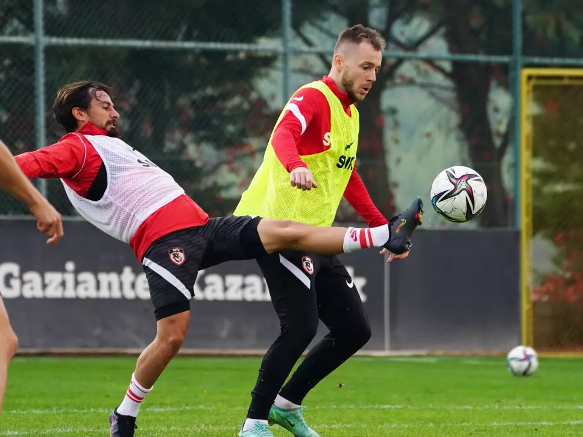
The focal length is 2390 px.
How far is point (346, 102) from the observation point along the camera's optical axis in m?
13.4

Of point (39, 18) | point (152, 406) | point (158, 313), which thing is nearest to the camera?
point (158, 313)

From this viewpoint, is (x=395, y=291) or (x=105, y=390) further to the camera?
(x=395, y=291)

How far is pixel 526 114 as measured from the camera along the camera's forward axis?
32.1 metres

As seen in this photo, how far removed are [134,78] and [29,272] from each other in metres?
3.27

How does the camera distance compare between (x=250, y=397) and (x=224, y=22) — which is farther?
(x=224, y=22)

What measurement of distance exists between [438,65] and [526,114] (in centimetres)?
135

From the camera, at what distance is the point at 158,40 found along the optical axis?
29620 millimetres

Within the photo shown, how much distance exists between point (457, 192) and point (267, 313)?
52.0 ft

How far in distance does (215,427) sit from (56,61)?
15.5 m

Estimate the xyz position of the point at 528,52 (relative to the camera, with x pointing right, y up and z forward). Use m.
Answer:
(3.24, 2.26, 32.66)

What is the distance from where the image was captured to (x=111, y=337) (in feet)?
91.7

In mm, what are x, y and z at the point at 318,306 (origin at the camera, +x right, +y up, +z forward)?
(148, -481, 13047)

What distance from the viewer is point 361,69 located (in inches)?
519

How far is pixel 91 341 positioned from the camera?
27932 millimetres

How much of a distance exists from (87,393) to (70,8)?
436 inches

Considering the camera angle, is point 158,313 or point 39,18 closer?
point 158,313

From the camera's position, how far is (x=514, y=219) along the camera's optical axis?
31508mm

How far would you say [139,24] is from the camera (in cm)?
2953

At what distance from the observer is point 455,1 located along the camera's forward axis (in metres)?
32.1

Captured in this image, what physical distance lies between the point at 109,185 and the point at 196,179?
1727cm

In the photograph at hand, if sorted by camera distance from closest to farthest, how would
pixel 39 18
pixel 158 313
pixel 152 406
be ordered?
pixel 158 313
pixel 152 406
pixel 39 18

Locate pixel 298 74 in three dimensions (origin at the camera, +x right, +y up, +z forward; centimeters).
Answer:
(9, 185, 3060)
